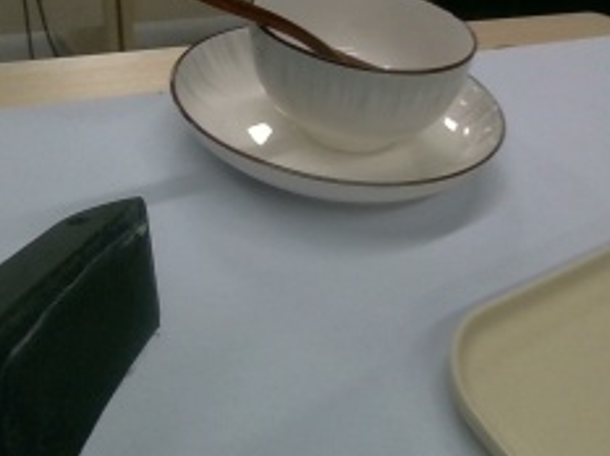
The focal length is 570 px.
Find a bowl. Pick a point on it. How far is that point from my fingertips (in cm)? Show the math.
Where the fingertips would meet: pixel (418, 218), depth ≈ 11.4 cm
Bowl: pixel (359, 108), depth ≈ 25.4 cm
Ahead = object depth - fingertip depth = 25.4 - 11.4 = 14.0 cm
Right of the fingertips ≈ -1.4 cm
Down from the fingertips ≈ -4.0 cm
Total distance = √(ahead² + right² + down²) = √(14.0² + (-1.4)² + (-4.0)²) = 14.6 cm
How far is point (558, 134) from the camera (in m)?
0.388
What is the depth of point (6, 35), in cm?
123.1
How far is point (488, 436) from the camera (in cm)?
18.3
